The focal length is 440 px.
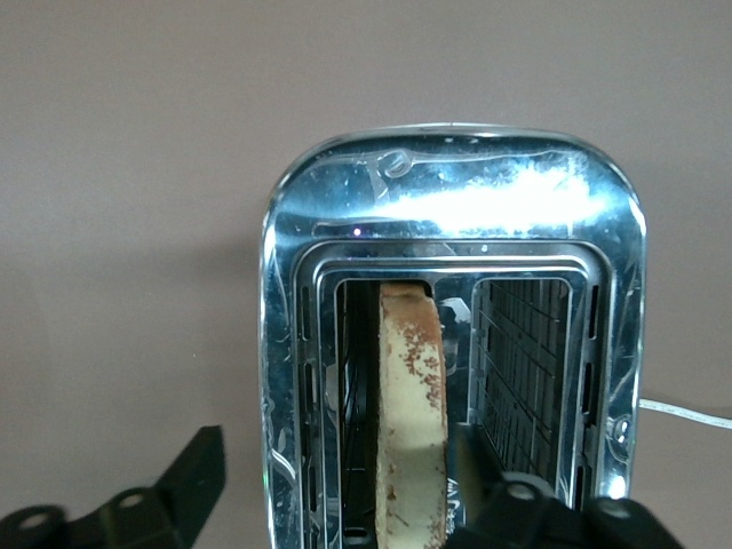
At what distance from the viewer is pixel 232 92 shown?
0.33 metres

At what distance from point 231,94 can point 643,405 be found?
1.341 feet

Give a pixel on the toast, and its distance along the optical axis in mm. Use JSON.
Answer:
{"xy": [408, 399], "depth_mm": 139}

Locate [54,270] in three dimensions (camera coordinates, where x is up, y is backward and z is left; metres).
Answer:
(0.005, -0.352, 0.252)

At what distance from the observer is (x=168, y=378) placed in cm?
36.4

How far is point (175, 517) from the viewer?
113mm

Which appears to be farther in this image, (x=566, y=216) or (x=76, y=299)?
(x=76, y=299)

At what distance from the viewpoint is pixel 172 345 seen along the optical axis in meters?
0.36

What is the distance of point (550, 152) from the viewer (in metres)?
0.16

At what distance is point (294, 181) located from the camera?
0.16 m

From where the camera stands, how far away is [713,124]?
32.6cm

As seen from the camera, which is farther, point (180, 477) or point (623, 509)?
point (180, 477)

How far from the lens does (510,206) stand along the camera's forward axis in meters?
0.16

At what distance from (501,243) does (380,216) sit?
4.5 cm

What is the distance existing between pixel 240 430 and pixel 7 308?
214mm

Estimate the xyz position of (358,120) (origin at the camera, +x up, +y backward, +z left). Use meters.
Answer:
(0.116, -0.330, 0.008)

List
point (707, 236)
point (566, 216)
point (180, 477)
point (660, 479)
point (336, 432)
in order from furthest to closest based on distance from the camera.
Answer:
point (660, 479)
point (707, 236)
point (336, 432)
point (566, 216)
point (180, 477)

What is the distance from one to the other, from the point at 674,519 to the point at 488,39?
1.388 ft
